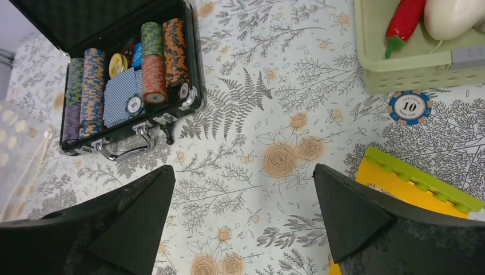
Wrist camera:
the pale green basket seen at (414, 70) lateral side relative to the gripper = right
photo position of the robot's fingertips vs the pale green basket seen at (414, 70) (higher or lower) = lower
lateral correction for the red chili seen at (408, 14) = right by 172 mm
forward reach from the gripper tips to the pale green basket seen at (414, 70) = 110 mm
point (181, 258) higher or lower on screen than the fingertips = lower
